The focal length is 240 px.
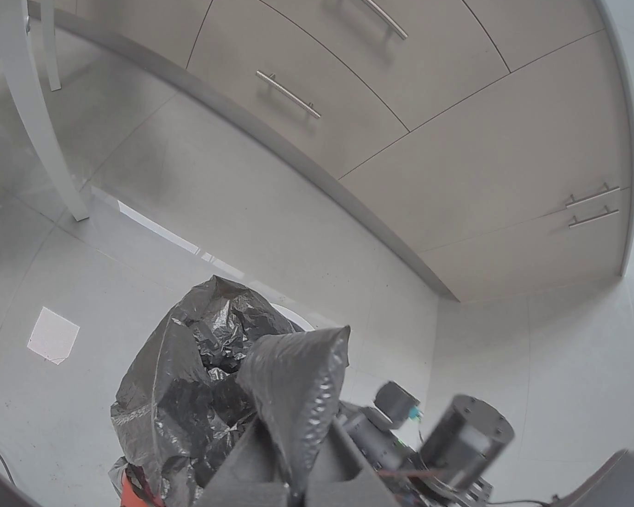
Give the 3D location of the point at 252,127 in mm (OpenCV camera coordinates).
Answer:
(-166, -342, 582)

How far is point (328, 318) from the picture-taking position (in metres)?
0.62

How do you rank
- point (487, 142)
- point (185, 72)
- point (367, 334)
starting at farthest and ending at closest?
point (367, 334)
point (185, 72)
point (487, 142)

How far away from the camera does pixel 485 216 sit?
1.816 feet

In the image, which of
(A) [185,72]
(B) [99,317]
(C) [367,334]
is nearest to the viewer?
(B) [99,317]

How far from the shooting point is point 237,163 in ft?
1.86

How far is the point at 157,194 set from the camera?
0.42 metres

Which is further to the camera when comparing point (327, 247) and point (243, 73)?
point (327, 247)

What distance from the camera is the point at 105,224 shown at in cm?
34.3

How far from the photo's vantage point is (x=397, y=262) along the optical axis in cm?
90.8

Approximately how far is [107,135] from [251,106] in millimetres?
332

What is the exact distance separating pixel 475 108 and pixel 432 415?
1015 millimetres

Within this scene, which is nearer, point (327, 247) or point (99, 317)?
point (99, 317)

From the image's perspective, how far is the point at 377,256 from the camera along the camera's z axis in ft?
2.73

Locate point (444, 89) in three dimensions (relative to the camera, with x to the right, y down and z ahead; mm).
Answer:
(230, -289, 349)

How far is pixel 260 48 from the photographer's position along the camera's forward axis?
1.176ft

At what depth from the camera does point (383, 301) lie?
79.4 cm

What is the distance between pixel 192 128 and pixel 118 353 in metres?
0.53

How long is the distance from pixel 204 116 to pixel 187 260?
1.298ft

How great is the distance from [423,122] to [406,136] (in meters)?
0.05

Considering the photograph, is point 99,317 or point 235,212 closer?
point 99,317

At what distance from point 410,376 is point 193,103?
44.86 inches

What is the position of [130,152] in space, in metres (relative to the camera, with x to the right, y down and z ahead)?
(-0.396, -0.227, 0.398)
